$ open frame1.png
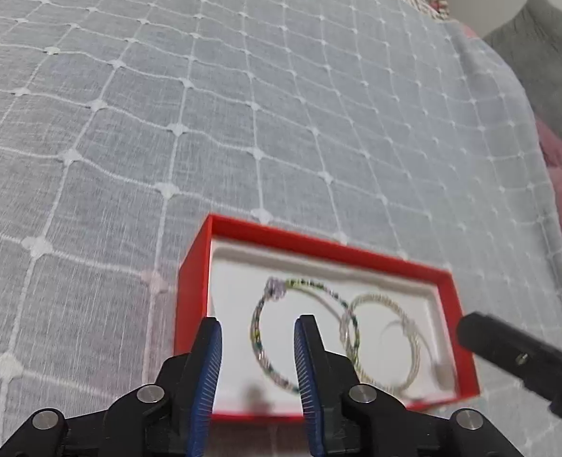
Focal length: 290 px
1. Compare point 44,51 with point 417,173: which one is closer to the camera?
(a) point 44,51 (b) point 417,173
a
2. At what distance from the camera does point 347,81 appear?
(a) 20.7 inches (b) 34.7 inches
a
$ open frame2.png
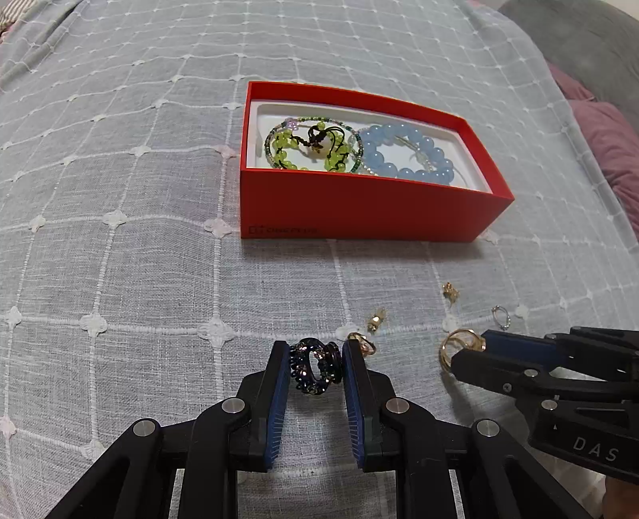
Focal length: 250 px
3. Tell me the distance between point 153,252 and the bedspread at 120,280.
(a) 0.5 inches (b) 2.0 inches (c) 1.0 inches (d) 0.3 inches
c
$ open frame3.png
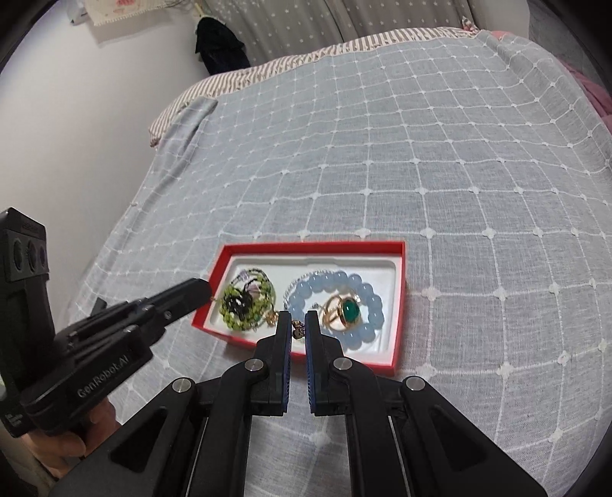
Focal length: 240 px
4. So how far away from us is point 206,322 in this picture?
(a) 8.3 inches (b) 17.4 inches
a
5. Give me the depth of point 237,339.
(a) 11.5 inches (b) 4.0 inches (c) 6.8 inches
c
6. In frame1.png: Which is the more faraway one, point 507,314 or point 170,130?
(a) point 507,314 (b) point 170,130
a
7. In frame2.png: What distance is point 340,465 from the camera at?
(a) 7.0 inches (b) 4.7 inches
b
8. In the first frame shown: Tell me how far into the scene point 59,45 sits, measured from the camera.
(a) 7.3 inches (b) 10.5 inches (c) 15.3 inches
b
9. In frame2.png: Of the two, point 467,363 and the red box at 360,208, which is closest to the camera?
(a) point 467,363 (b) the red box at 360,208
a
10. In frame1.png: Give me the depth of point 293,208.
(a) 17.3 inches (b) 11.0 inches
b
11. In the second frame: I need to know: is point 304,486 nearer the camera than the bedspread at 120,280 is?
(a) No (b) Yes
b
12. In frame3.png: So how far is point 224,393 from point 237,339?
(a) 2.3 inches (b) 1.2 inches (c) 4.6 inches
c
